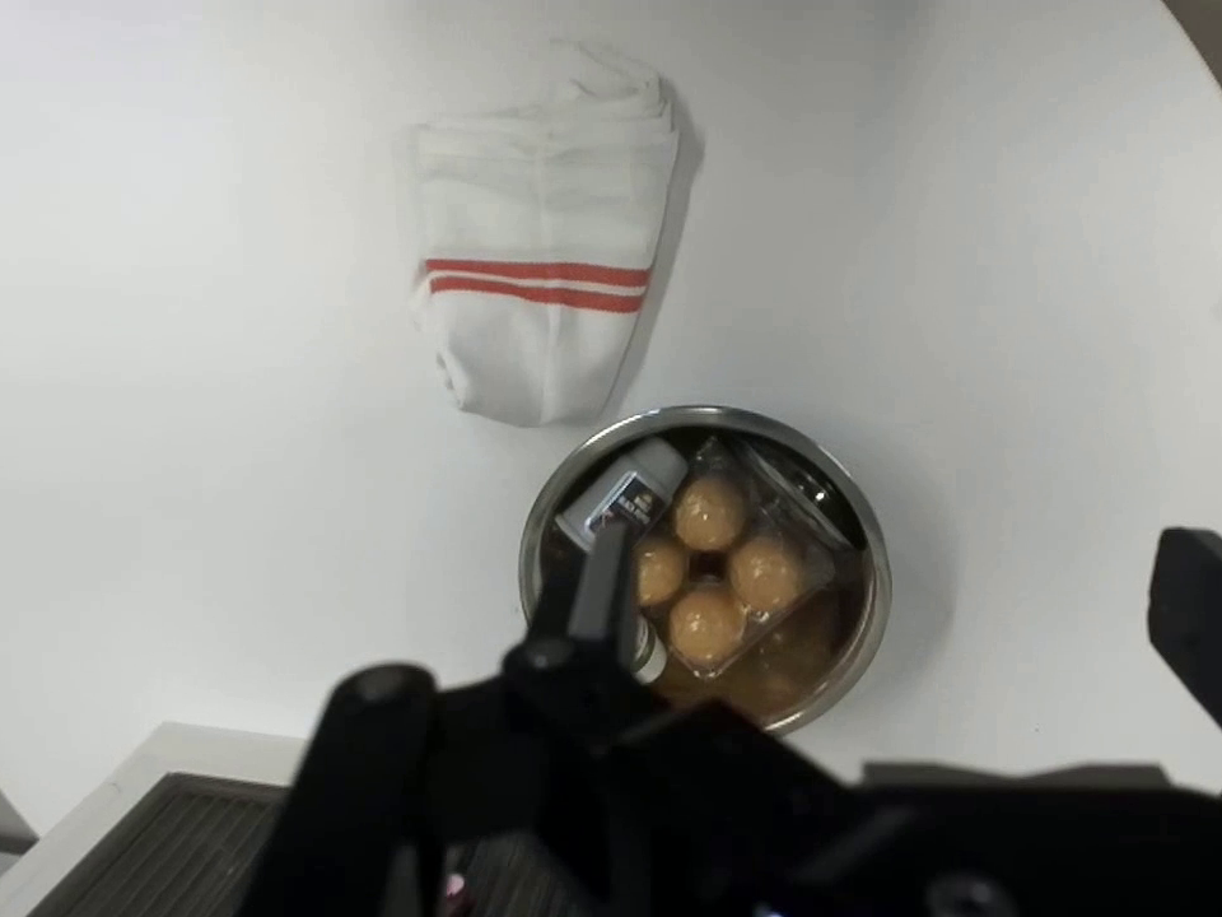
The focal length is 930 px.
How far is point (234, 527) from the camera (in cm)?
60.8
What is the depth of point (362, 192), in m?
0.546
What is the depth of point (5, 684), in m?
0.662
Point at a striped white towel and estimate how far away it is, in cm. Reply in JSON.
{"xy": [544, 176], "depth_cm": 53.0}
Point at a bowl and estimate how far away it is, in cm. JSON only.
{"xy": [805, 664], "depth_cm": 52.9}
